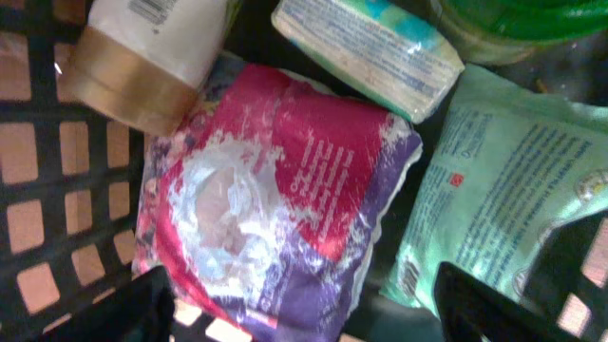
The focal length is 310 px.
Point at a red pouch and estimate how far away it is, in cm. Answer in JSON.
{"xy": [275, 199], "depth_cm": 13.3}
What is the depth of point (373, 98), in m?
0.122
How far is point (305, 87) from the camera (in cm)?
14.3
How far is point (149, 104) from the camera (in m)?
0.123
